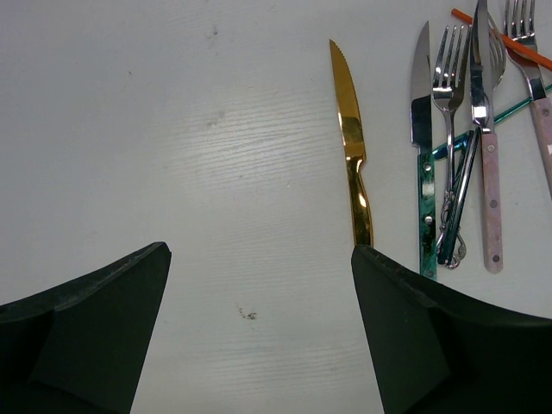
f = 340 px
Along the viewing direction, how far away is the green-handled knife at x=423, y=155? In mm, please. No need to be exact. 291 millimetres
I'd like to know the distance between the gold knife at x=354, y=146 and the pink-handled knife at x=486, y=146. In mm, please. No need to be exact. 105 millimetres
If I'm looking through this camera, how far away is the pink-handled knife at x=486, y=146? In mm, please. No need to be exact. 273 millimetres
Less than 380 millimetres from the camera: is that where the pink-handled fork at x=535, y=86 is? yes
I'd like the distance from the camera to the silver fork at x=448, y=130. In mm, please. No need to be exact. 291 millimetres
Let me know the depth of the teal handle at x=426, y=191. In mm, please. No need to be exact. 290 millimetres
In three-dimensional space, how far apart are the silver fork at x=448, y=130 and the green-handled knife at x=423, y=155? In mm, please. No need to be exact. 32 millimetres
